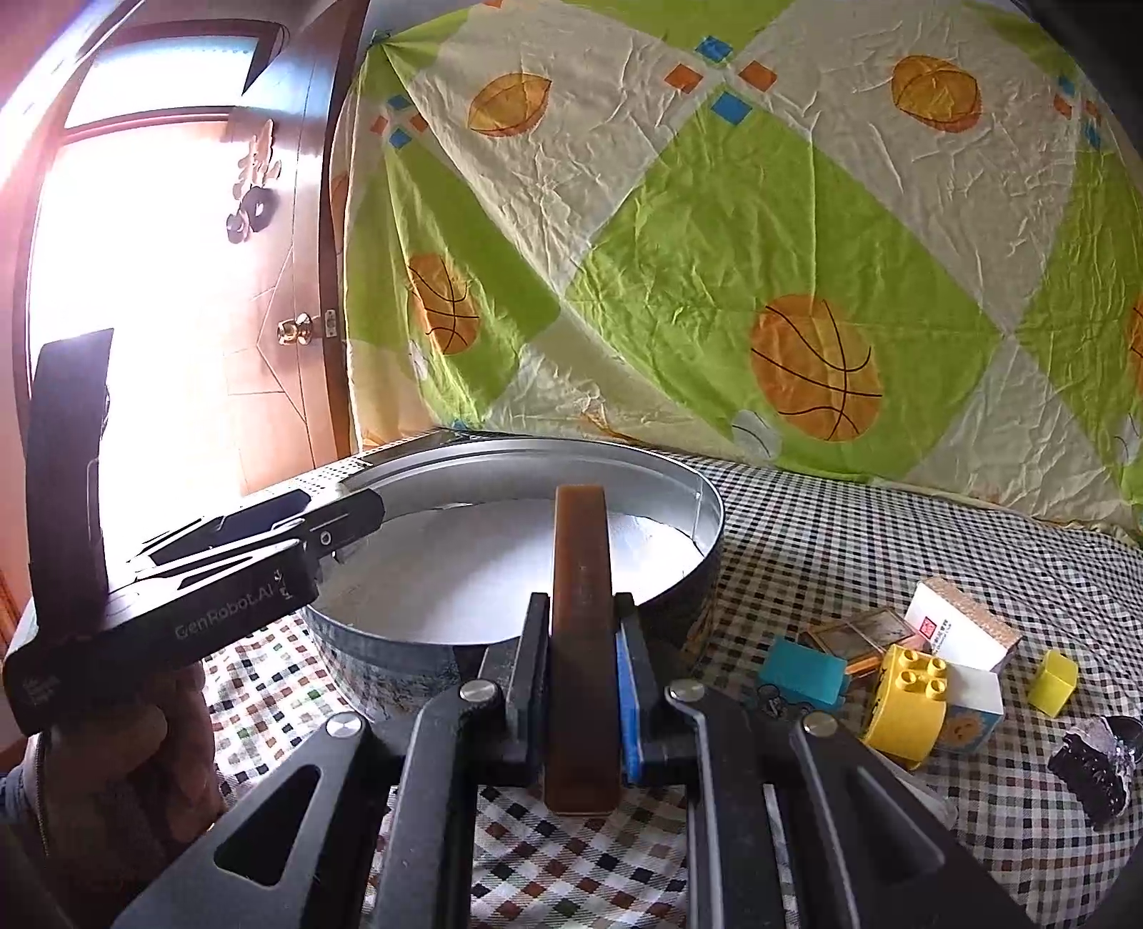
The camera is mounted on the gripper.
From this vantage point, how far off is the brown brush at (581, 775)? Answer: 7.7 centimetres
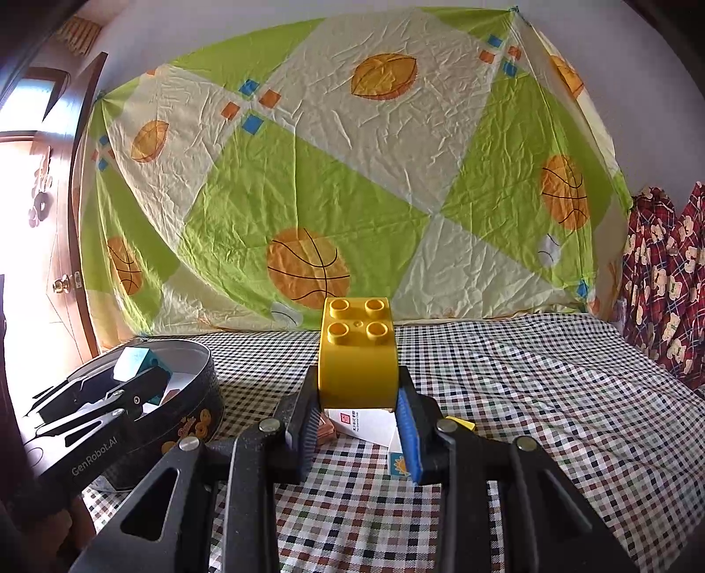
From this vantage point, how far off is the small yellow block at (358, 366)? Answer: 10.4 centimetres
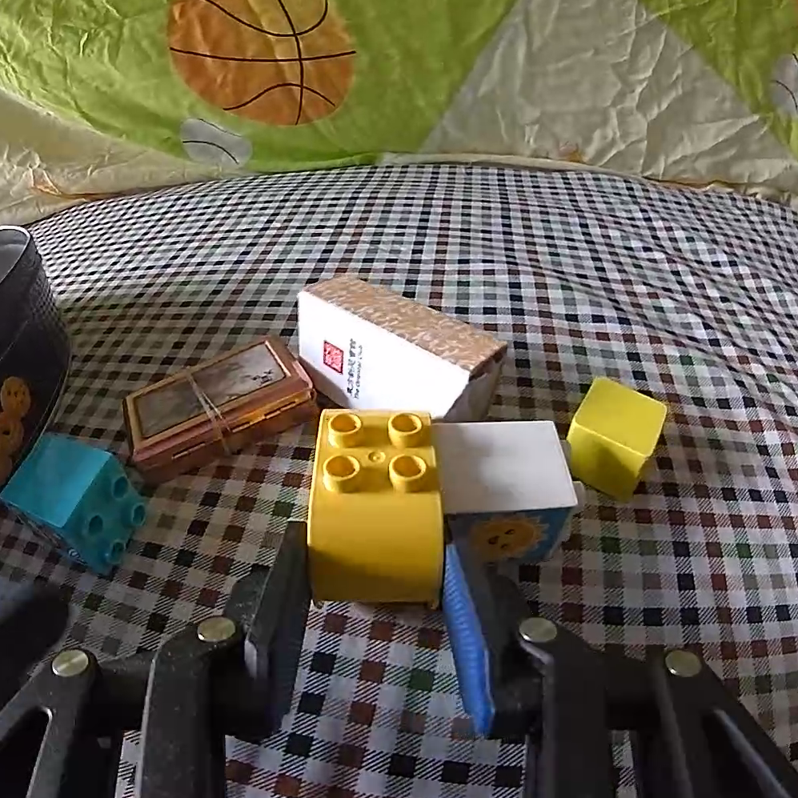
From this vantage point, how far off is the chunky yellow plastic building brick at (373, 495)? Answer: 11.0 centimetres
